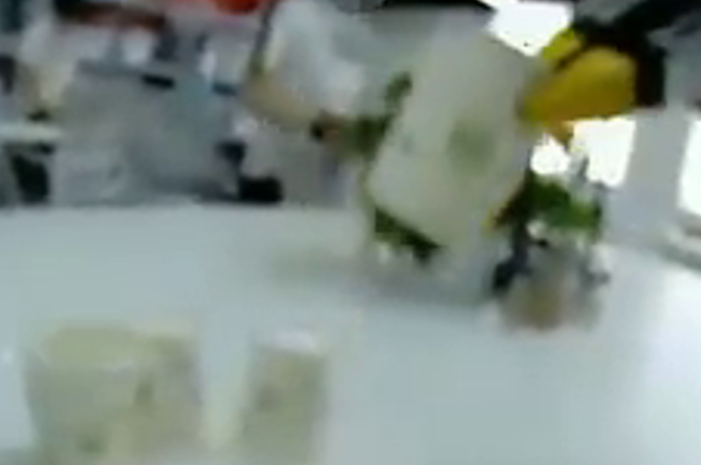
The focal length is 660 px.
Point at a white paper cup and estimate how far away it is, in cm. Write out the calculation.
Location: (283, 404)
Edges: (242, 397), (328, 409)
Size in the image = sqrt((328 - 242)^2 + (409 - 397)^2) = 87 px
Real size: about 5.4 cm
Depth = focal length * real size / size in the image = 660 * 5.4 / 87 = 41.0 cm
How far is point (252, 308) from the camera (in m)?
0.739
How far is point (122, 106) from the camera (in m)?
2.682
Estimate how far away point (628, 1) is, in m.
0.257
